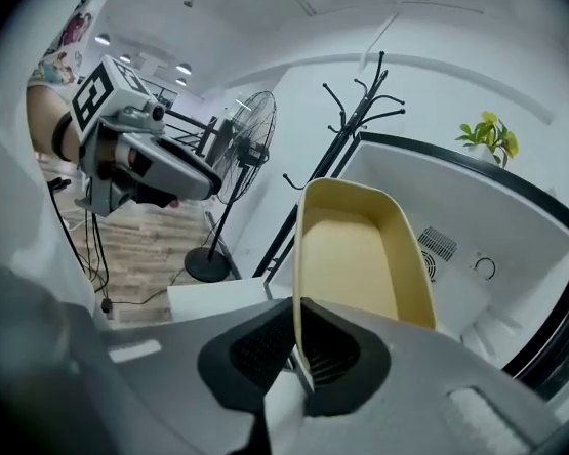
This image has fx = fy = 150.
1. I'm trying to tell which is farther from the camera, the point at <167, 258> or the point at <440, 206>.
1: the point at <440, 206>
2: the point at <167, 258>
2: the point at <167, 258>
2. I'm trying to tell which is farther from the camera, the point at <217, 290> or the point at <294, 132>.
1: the point at <217, 290>
2: the point at <294, 132>
2: the point at <294, 132>
3. I'm trying to tell which is farther from the camera, the point at <331, 159> or the point at <208, 278>.
1: the point at <208, 278>
2: the point at <331, 159>
1: the point at <208, 278>
4. The point at <346, 251> — depth?
1: 0.15 m
2: 0.03 m
3: 0.07 m
1: 0.15 m
